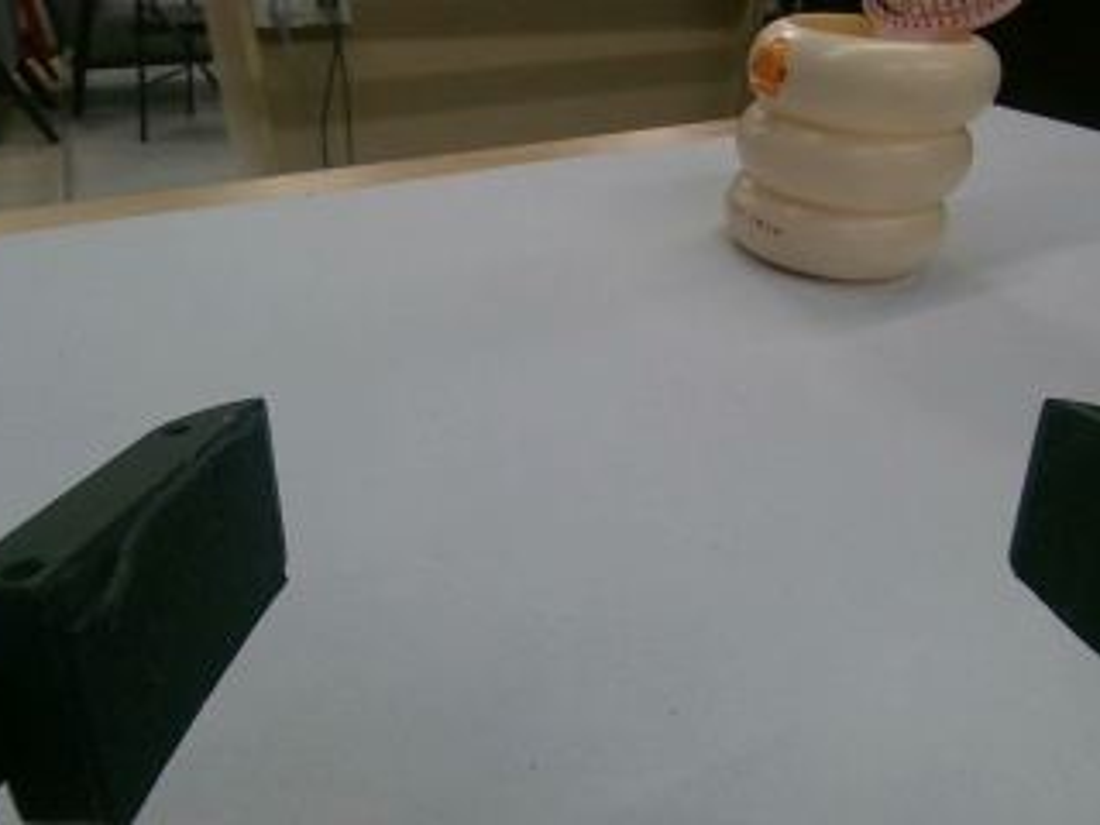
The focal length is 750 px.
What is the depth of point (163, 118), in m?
3.038
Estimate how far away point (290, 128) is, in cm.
145.5
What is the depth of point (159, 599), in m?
0.069
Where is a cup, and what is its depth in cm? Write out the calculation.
Position in the image: (861, 146)
Edges: (736, 129), (967, 164)
Apparent span = √((967 - 736)² + (164 - 129)²) = 234 px
Real span ≈ 9.8 cm
Distance from the camera = focal length × real span / apparent span = 750 × 9.8 / 234 = 31.4 cm
